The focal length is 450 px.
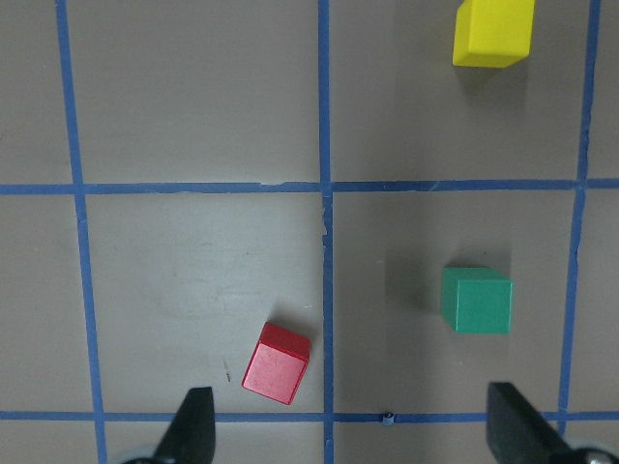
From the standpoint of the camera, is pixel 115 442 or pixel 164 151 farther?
pixel 115 442

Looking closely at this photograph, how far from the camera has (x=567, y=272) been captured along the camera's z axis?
1.436ft

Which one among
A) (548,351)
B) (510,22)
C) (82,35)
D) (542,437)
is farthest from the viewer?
(548,351)

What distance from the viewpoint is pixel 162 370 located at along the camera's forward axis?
0.461 metres

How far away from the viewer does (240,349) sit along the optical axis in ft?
1.500

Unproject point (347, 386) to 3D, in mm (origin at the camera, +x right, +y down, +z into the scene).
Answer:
(37, 157, 461)

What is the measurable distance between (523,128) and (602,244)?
0.452 ft

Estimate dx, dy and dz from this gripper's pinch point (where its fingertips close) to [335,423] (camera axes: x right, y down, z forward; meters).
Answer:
(0.012, 0.141, 0.307)

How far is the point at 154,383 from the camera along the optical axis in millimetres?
463

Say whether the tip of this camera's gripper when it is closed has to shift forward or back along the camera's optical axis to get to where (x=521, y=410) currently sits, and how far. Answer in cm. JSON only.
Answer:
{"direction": "back", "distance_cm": 3.6}

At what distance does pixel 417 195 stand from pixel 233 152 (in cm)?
18.0

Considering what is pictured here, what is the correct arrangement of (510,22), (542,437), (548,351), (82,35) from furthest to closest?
(548,351)
(82,35)
(510,22)
(542,437)

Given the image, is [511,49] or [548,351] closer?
[511,49]

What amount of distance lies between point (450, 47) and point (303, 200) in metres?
0.194

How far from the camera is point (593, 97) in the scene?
1.354ft

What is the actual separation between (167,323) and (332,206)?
8.01 inches

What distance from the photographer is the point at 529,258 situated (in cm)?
43.6

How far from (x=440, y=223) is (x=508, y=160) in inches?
3.36

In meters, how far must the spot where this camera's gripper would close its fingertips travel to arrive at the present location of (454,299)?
0.267

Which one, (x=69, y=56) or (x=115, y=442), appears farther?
(x=115, y=442)

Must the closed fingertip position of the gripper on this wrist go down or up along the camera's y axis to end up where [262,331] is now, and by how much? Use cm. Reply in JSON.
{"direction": "down", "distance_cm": 3.7}

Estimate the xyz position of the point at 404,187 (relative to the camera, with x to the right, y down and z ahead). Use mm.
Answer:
(88, -45, 428)

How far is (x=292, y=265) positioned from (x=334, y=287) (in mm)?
47

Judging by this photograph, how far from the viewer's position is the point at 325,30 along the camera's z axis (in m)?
0.408

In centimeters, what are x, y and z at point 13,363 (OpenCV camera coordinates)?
(-31.0, 13.5, 46.3)

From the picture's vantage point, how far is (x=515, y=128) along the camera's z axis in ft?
1.372

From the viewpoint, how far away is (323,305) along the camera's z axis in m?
0.448
